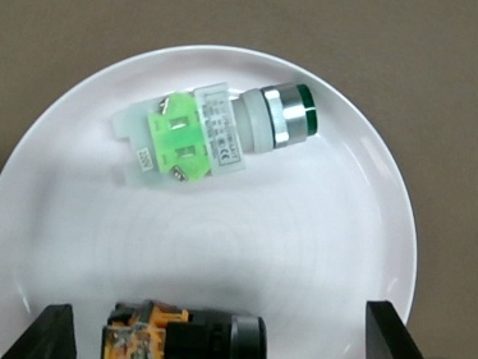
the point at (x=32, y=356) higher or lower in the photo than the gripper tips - lower
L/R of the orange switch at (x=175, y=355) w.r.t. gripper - left
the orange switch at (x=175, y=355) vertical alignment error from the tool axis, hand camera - down: 3.4 cm
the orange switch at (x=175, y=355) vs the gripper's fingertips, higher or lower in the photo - lower
